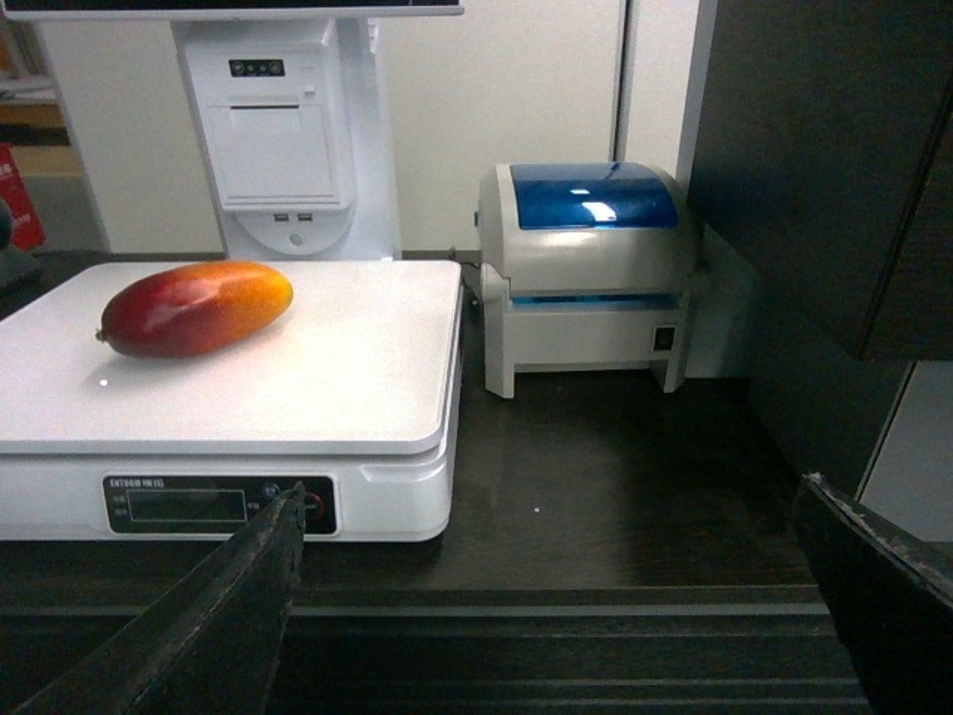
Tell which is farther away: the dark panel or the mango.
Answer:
The mango, by depth.
